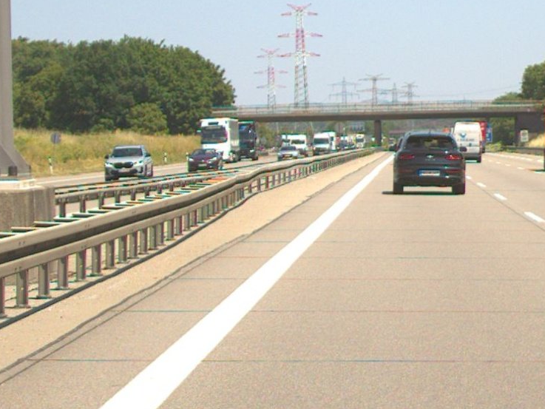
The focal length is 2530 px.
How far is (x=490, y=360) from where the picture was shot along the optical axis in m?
17.2

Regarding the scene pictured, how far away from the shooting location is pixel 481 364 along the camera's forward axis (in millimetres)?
16840

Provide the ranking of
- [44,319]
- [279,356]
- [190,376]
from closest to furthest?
[190,376] → [279,356] → [44,319]

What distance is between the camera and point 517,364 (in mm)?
16861

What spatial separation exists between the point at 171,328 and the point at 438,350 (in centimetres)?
273

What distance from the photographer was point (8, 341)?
18.8m

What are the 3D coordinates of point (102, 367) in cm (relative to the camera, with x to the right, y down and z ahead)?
(-111, 106, 1672)

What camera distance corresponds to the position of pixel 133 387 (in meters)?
15.4

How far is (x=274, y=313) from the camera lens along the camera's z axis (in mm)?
21776

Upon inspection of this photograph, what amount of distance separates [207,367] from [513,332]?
12.4ft

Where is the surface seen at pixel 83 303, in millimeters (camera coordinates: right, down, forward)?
(-1697, 887, 23063)

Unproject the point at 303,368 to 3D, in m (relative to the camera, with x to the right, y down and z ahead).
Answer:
(0.20, 1.06, 16.60)

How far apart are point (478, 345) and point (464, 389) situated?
315 cm

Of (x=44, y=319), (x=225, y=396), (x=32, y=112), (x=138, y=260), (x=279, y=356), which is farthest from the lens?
(x=138, y=260)

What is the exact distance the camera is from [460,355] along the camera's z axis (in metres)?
17.6

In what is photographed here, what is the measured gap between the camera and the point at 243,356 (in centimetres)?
1750

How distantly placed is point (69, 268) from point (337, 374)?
8073 millimetres

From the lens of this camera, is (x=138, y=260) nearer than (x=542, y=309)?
No

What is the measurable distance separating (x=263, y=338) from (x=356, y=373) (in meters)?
2.98

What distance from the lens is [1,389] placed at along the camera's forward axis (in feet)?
49.8

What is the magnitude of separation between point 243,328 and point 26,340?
6.16ft

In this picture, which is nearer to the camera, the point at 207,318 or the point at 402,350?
the point at 402,350
